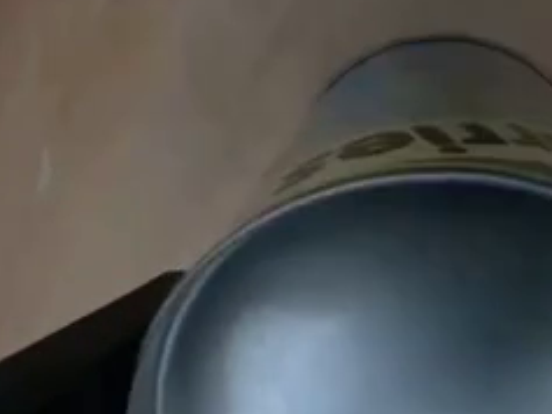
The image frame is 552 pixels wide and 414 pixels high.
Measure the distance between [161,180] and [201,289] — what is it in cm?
10.6

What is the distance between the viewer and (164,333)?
0.257ft

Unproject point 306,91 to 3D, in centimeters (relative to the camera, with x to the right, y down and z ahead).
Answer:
(0.7, -2.5, 16.5)

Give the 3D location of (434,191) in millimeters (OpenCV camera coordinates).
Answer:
(15, -1, 72)

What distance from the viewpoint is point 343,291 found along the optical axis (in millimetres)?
75

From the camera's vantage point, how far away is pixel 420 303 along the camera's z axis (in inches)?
2.92

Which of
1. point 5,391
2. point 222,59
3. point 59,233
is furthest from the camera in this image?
point 59,233

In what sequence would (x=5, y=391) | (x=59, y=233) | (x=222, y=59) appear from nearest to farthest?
(x=5, y=391) < (x=222, y=59) < (x=59, y=233)

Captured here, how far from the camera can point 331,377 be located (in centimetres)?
7.8

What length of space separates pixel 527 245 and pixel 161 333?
3.7 centimetres

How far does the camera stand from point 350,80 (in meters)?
0.15

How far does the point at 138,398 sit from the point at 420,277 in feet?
0.10

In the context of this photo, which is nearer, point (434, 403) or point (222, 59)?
point (434, 403)

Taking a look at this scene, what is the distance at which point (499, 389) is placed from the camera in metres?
0.07

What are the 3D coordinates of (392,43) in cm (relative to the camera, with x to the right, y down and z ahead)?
(2.5, -3.5, 15.8)

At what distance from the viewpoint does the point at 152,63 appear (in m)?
0.17

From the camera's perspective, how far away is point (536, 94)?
0.14m

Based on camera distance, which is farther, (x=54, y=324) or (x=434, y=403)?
(x=54, y=324)

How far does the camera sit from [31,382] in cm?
7.2
